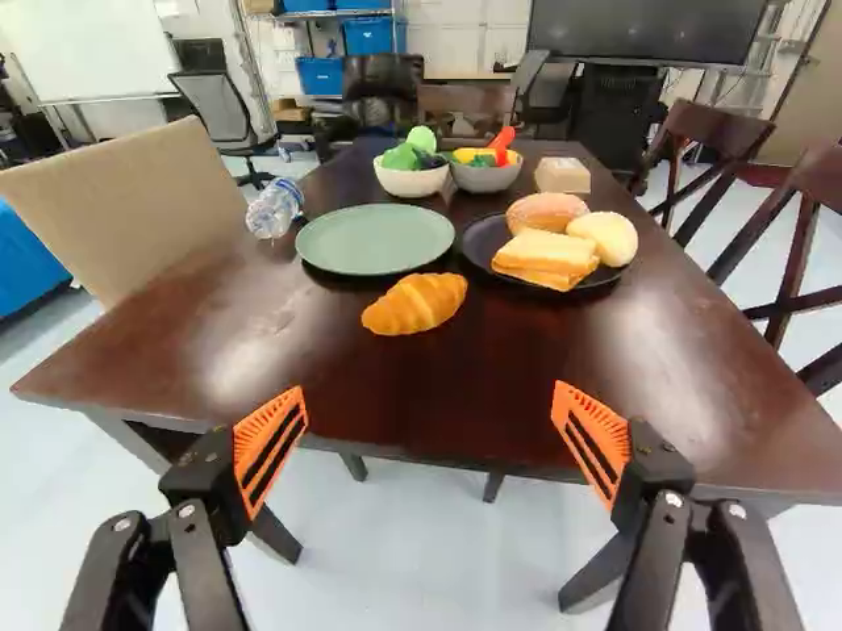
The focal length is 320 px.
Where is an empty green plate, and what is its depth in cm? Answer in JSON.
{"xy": [375, 238], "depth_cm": 53.2}
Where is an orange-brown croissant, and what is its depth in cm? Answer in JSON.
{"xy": [415, 305], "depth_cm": 34.3}
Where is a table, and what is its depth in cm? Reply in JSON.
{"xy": [237, 342], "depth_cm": 34.5}
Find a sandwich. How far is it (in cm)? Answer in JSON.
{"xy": [542, 259], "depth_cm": 38.8}
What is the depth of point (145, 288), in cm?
42.3
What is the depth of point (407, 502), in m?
0.871
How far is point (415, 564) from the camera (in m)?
0.768
